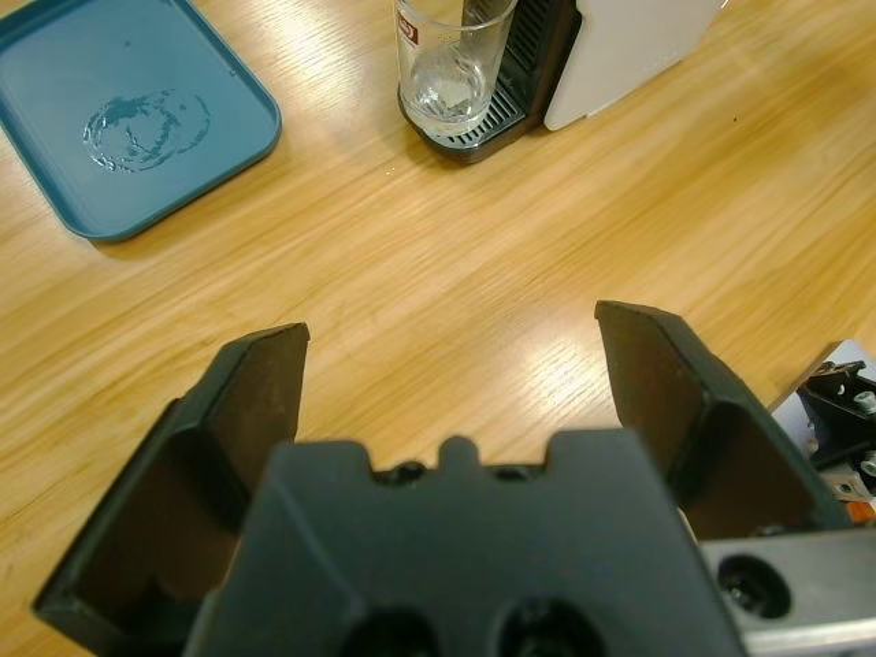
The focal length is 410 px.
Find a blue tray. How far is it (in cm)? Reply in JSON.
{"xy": [132, 110], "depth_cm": 30.1}
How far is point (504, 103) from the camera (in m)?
0.306
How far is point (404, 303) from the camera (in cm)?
29.3
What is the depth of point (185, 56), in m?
0.315
